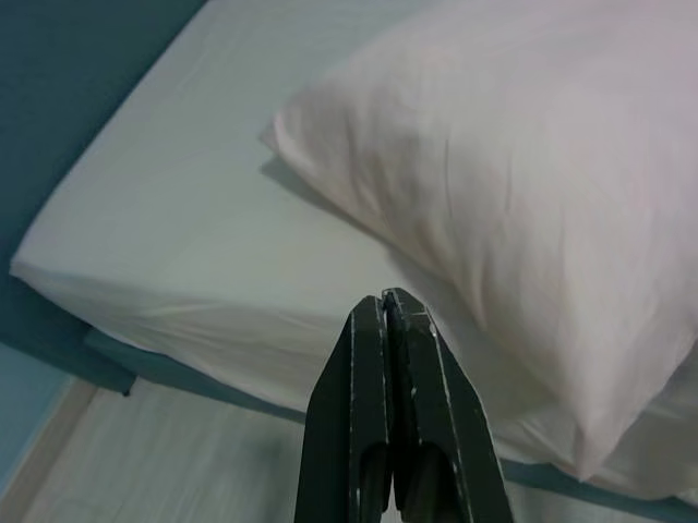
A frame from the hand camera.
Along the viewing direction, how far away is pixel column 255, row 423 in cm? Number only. 78.3
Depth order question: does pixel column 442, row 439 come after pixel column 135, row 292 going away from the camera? no
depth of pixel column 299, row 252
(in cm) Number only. 44.7
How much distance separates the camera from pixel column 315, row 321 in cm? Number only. 41.3
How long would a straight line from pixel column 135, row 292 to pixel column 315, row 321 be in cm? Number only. 22.7
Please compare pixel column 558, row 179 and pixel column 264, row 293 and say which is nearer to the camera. pixel column 558, row 179
